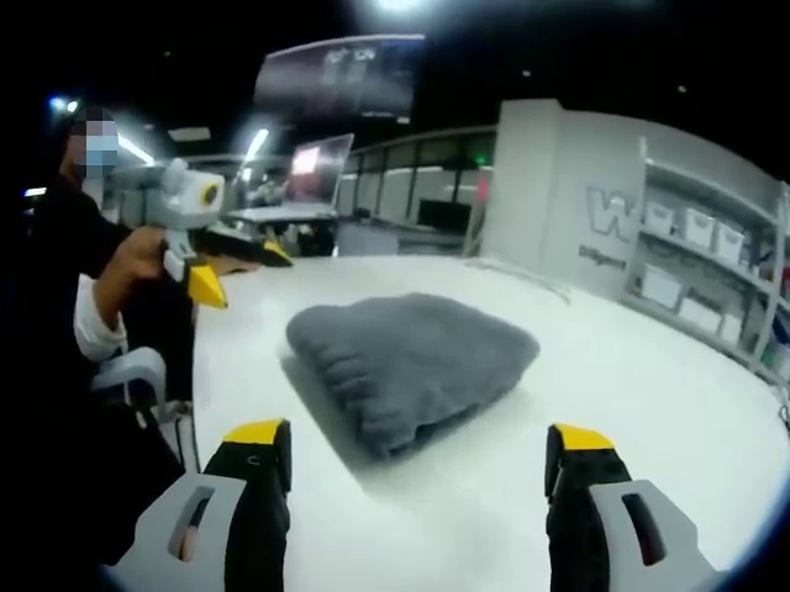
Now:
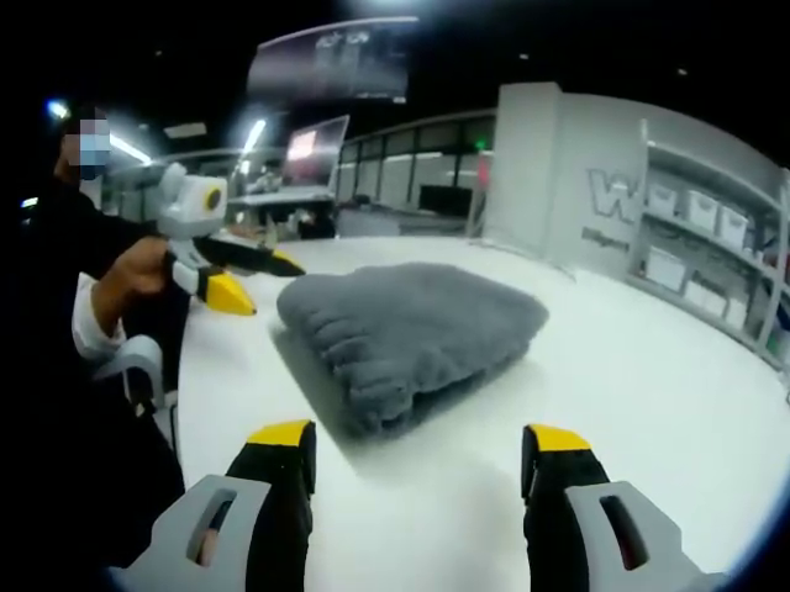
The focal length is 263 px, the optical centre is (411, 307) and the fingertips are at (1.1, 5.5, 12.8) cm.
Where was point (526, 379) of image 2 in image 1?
[519, 406]
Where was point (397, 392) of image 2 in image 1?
[403, 426]
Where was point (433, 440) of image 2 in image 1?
[433, 466]
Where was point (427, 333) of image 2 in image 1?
[428, 370]
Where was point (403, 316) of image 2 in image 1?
[406, 354]
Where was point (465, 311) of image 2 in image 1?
[463, 348]
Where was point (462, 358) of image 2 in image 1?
[459, 395]
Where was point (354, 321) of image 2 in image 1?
[363, 357]
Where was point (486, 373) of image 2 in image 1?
[481, 404]
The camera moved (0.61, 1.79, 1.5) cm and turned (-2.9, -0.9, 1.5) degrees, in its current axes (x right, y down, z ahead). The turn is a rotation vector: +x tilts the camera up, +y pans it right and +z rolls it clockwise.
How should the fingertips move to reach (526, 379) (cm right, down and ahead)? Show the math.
Match in image 1: (519, 406)
Lens distortion: too large to triangulate
Depth ≈ 21.1 cm
Right of the camera ≈ 10.2 cm
Down from the camera ≈ 6.4 cm
From the fingertips = (right, down, depth) - fingertips = (10.2, 6.4, 21.1) - (1.1, 5.5, 12.8) = (9.1, 0.9, 8.3) cm
Between the fingers? no
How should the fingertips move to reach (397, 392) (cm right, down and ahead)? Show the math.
Match in image 1: (403, 426)
Lens distortion: too large to triangulate
Depth ≈ 12.2 cm
Right of the camera ≈ -0.7 cm
Down from the camera ≈ 4.1 cm
From the fingertips = (right, down, depth) - fingertips = (-0.7, 4.1, 12.2) - (1.1, 5.5, 12.8) = (-1.8, -1.4, -0.6) cm
Between the fingers? maybe
